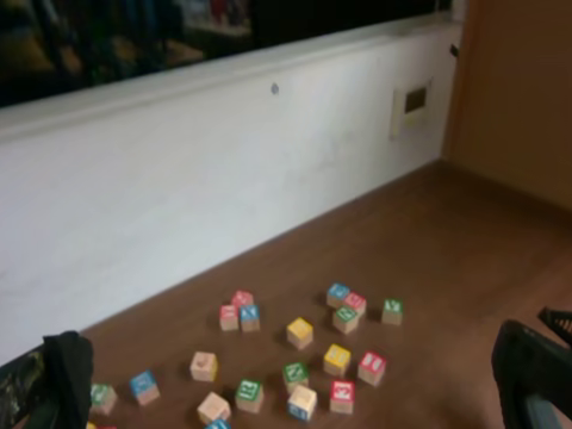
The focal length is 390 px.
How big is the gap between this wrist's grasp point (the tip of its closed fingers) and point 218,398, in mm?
505

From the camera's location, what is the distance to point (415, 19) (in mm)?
910

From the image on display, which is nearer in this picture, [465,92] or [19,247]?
[19,247]

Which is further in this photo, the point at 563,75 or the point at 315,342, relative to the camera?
the point at 563,75

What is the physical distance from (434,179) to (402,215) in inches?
8.30

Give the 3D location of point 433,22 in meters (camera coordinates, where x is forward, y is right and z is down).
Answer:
(0.922, 0.351, -0.459)

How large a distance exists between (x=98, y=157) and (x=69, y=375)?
0.564m

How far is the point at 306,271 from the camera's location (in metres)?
0.792

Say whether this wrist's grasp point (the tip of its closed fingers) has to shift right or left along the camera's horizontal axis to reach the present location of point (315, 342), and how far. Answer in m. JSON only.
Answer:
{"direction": "right", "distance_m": 0.051}

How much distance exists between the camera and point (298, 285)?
76.0 centimetres

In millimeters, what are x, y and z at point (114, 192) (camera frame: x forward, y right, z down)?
(612, -273, -35)

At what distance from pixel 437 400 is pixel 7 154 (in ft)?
2.247

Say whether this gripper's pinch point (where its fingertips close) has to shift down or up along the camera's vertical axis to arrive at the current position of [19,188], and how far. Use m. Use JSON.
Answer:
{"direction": "up", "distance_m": 0.070}

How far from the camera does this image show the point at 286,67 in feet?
2.321

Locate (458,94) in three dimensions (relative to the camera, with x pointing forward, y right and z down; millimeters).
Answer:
(1045, 464, -323)

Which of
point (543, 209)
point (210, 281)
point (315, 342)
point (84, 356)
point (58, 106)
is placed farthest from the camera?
point (543, 209)

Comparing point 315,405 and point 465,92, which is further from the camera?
point 465,92

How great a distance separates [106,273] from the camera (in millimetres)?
666

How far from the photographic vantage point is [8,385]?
0.221 feet

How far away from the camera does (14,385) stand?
0.066 meters

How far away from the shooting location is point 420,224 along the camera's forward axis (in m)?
0.905

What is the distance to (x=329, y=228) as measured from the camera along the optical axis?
2.980 feet

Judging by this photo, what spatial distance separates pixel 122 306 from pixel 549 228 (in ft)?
3.029

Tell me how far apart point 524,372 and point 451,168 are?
1137 millimetres

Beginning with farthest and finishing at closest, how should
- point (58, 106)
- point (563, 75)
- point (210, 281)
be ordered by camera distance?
point (563, 75) → point (210, 281) → point (58, 106)

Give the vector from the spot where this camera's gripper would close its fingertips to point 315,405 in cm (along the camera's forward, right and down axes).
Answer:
(46.1, 4.5, 24.2)

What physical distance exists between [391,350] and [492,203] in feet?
1.769
